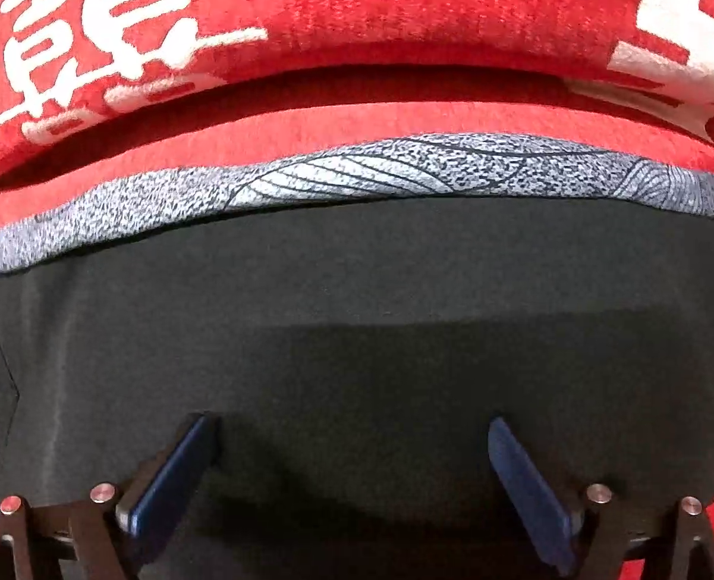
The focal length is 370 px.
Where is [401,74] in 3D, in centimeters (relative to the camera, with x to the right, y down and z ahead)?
(2.2, -10.6, 15.7)

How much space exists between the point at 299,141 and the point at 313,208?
3.8 centimetres

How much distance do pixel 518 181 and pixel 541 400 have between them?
82 millimetres

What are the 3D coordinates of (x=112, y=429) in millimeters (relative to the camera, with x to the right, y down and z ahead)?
(-96, 53, 113)

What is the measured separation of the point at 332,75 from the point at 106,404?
180 millimetres

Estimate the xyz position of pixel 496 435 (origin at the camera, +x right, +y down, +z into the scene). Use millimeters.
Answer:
(41, 42, 96)

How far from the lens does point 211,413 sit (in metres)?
0.112

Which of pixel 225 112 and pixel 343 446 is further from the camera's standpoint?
pixel 225 112

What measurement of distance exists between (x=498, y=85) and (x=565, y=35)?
50mm

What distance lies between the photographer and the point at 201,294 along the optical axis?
0.129 m

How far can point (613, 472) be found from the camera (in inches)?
3.52

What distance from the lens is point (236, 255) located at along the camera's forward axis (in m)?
0.133

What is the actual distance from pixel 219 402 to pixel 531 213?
134 mm

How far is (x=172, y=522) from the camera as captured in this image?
0.232 ft

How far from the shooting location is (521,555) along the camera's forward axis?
0.273 ft

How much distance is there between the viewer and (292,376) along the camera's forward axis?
0.115m

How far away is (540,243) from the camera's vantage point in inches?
4.89

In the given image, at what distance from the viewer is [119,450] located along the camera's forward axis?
0.110 metres

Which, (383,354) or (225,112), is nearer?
(383,354)

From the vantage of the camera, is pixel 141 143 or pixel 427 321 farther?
pixel 141 143

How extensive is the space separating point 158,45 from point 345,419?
0.159m
